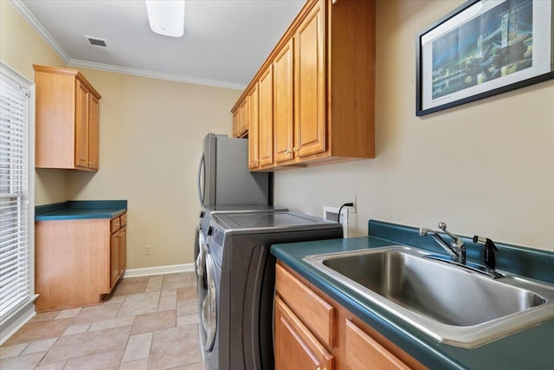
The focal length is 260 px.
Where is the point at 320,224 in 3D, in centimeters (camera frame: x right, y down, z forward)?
(27, 24, 157)

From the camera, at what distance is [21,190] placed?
231 centimetres

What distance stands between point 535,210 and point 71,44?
399cm

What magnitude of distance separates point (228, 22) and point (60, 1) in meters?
1.37

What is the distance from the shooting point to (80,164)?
2732 mm

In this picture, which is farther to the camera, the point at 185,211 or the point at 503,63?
the point at 185,211

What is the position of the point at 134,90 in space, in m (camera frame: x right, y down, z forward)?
(-1.91, -1.26, 3.42)

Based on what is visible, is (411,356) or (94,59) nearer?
(411,356)

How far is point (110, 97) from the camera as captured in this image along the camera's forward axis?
131 inches

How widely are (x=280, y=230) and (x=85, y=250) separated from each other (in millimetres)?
2321

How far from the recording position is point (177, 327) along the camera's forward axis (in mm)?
2227

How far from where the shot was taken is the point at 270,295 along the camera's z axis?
4.69ft

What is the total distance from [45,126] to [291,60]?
2534 mm

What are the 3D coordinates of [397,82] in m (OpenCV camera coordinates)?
(0.66, -0.56, 1.39)

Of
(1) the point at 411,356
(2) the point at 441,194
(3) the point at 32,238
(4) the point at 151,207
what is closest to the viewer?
(1) the point at 411,356

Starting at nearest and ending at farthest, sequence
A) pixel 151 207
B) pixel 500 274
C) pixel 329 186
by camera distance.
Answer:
pixel 500 274, pixel 329 186, pixel 151 207

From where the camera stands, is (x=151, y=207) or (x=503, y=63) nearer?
(x=503, y=63)

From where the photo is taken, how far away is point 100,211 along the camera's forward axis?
118 inches

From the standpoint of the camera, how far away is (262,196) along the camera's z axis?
10.3 feet

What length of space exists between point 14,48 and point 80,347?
8.18 feet

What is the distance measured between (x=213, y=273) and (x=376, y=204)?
1.06m

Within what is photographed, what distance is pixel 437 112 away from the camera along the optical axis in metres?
1.19

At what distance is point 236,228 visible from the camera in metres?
1.43
